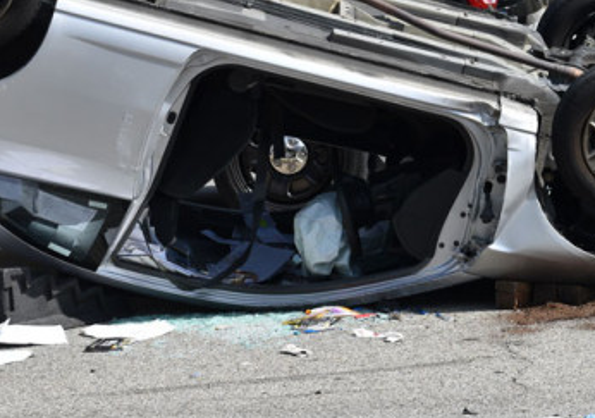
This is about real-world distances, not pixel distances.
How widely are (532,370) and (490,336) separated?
35.0 inches

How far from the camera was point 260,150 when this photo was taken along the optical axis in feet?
44.0

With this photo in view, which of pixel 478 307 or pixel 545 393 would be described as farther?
pixel 478 307

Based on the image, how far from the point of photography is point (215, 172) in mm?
12954

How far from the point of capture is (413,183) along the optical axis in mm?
13232

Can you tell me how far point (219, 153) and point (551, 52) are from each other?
196 centimetres

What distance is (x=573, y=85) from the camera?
12451mm

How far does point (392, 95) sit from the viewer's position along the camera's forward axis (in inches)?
480

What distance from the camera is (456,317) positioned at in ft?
42.3

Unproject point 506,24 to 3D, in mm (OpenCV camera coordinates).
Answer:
(926, -816, 14465)

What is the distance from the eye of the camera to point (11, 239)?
1265cm

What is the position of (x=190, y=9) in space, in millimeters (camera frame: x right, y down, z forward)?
(-405, -751, 12265)

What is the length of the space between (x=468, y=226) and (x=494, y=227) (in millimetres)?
129

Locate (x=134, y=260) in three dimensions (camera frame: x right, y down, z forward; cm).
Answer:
(-64, 20, 1278)

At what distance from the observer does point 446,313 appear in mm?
13021

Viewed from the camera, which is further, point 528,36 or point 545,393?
point 528,36

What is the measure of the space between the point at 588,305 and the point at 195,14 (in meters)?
2.02

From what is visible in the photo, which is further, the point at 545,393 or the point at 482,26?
the point at 482,26

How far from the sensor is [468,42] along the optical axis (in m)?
13.1

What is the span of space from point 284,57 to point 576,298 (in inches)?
66.0

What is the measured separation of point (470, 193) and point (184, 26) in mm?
1281
